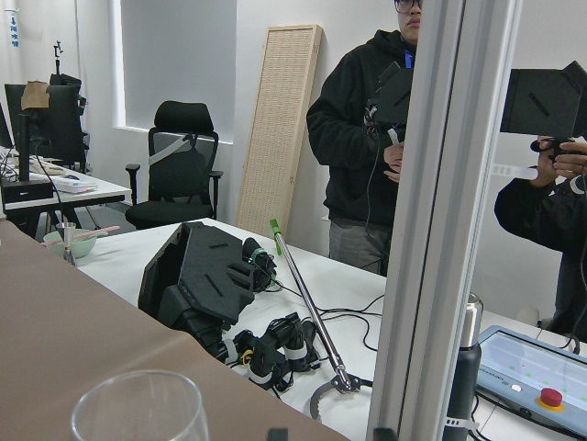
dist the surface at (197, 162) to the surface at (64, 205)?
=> 1.38 m
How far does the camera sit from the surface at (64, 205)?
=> 1.83 m
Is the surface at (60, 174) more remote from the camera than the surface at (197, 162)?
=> no
